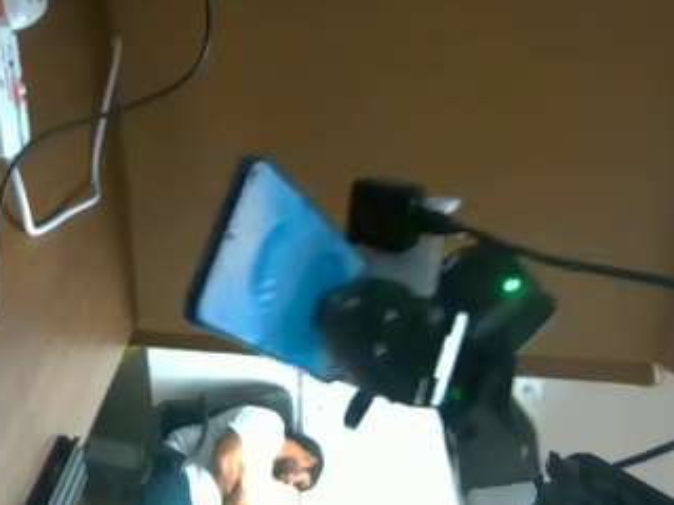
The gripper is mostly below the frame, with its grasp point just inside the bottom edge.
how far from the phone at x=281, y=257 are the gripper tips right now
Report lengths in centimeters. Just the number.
22.1
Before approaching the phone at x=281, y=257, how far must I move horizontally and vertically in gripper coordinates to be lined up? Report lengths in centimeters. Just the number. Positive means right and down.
[1.7, 7.3]
